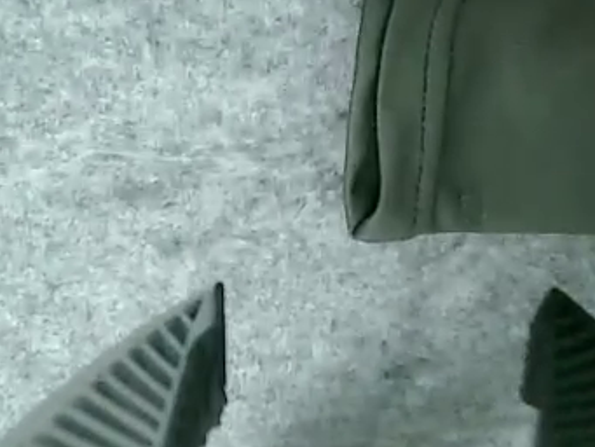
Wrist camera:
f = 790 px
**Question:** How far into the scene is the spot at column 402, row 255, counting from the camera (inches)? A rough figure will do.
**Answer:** It's about 8 in away.

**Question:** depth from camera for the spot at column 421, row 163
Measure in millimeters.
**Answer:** 182 mm or so.

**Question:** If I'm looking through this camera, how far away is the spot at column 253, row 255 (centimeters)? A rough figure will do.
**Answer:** Around 19 cm.

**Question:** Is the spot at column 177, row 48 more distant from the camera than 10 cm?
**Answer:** Yes.

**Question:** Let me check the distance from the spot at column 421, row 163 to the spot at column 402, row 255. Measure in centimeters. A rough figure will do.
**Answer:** They're about 3 cm apart.

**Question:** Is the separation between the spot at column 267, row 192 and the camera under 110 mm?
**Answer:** No.

